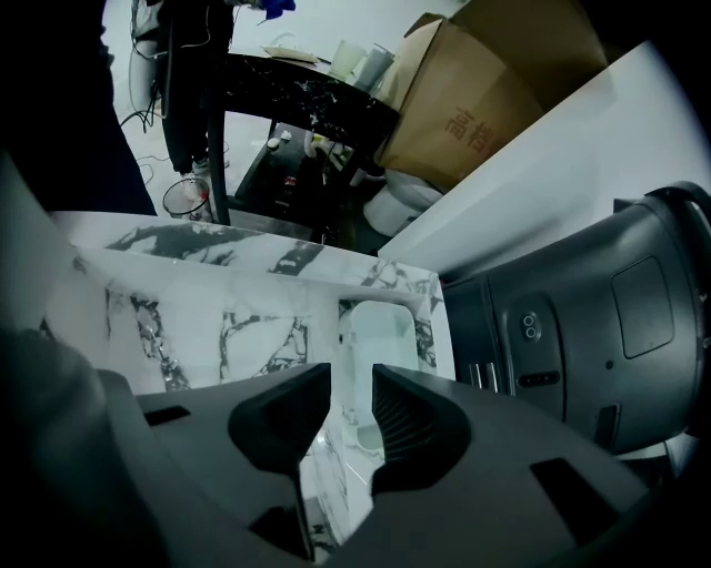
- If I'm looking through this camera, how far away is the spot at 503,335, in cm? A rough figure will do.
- 30 centimeters.
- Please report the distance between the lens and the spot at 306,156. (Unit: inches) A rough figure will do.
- 31 inches.
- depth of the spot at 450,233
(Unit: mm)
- 469 millimeters.
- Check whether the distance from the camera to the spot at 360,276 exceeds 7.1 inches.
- Nope.
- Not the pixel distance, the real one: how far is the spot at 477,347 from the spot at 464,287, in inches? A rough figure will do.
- 7 inches.
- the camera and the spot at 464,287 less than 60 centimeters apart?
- Yep.
